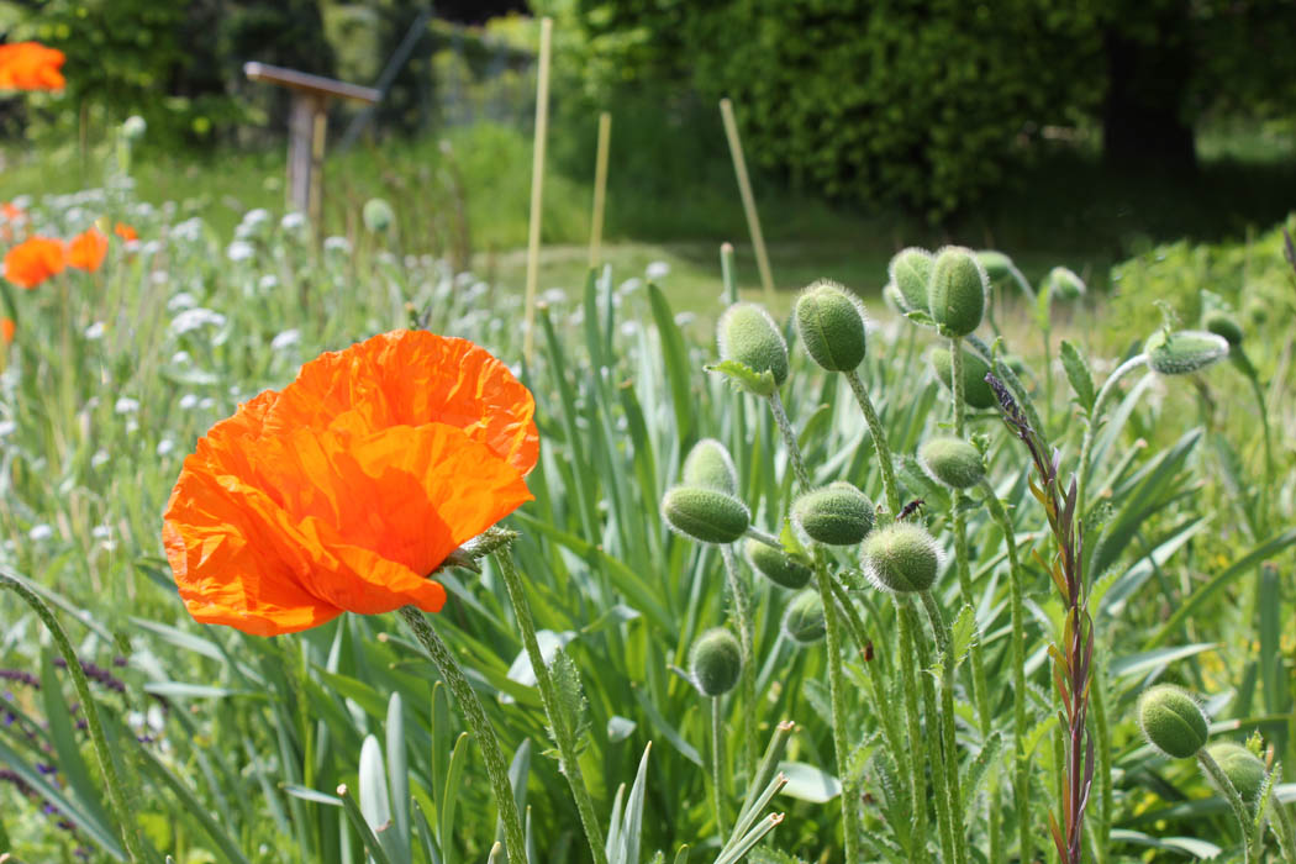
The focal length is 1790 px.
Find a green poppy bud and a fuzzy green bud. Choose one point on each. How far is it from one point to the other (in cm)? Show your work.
Green poppy bud: pixel (831, 326), depth ≈ 71.7 cm
Fuzzy green bud: pixel (705, 515), depth ≈ 70.0 cm
Offset across the image ≈ 9.0 cm
Depth offset = 71.7 − 70.0 = 1.7 cm
Straight-line distance = √(offset across the image² + depth offset²) = √(9.0² + 1.7²) = 9.2 cm
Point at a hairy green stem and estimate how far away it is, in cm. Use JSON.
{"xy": [747, 653], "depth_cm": 79.4}
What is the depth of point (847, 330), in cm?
71.8
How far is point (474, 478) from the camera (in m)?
0.621
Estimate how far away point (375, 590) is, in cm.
60.8
